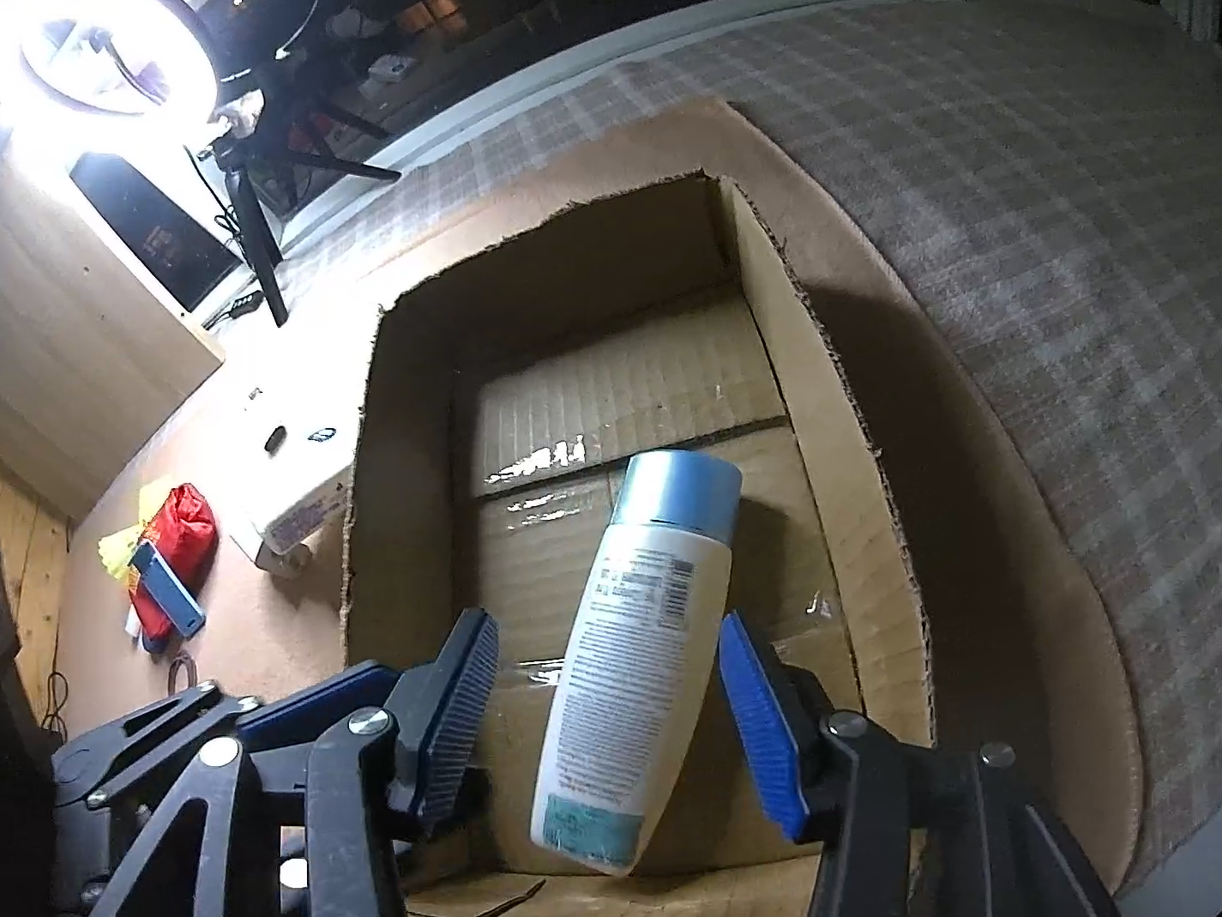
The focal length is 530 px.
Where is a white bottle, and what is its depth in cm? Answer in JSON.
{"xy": [644, 634], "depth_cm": 15.6}
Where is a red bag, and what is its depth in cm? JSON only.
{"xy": [182, 530], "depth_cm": 30.2}
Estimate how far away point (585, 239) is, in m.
0.212
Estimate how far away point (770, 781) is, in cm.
7.7
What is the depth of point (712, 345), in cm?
22.3
